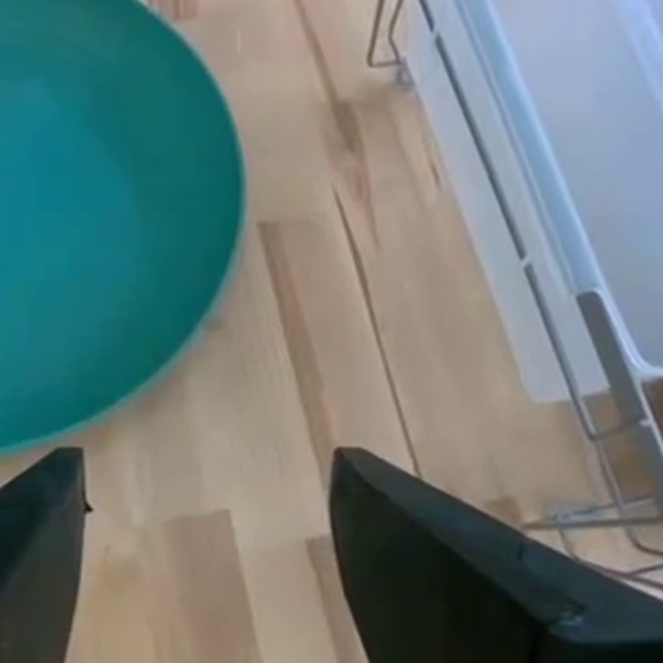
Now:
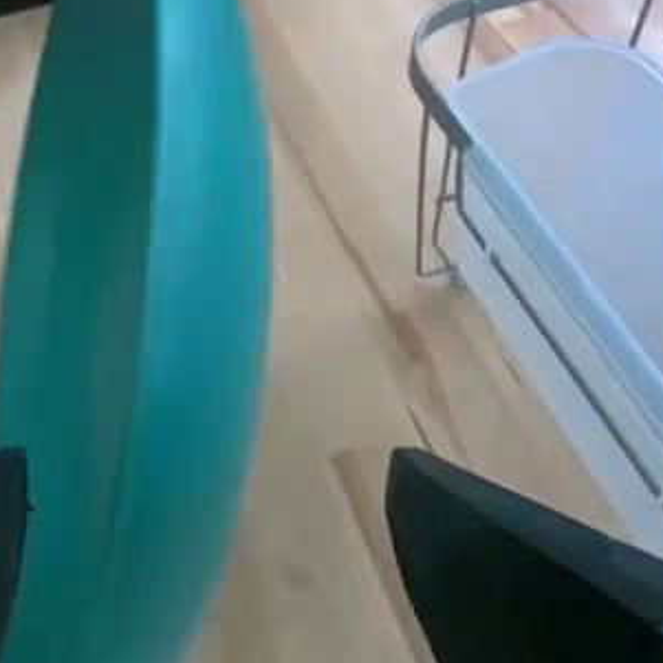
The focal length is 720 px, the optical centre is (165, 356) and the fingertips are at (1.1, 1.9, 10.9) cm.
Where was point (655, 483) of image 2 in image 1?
[523, 248]
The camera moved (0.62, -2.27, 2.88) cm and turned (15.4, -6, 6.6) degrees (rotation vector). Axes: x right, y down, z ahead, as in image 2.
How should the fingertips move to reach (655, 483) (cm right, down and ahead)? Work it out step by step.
Same point in image 1: (523, 248)
Lens distortion: small
Corrected for the turn = (523, 248) rotated by (-15.4, 6, -6.6) degrees = (613, 395)
Disparity in y = 395 - 483 = -88 px
Pixels from centre = 395 - 356 = 39 px
Depth = (focal length * move down - pixels from centre * move ahead) / disparity = (720 * (-2.27) - 39 * 2.88) / (-88) = (-1634.4 - 112.32) / (-88) = -1746.72 / (-88) = 19.8 cm
Right of the camera ~ 13.7 cm
Down from the camera ~ 3.6 cm
Offset = (right, down, depth) - fingertips = (13.7, 3.6, 19.8) - (1.1, 1.9, 10.9) = (12.6, 1.7, 8.9) cm
Between the fingers? no
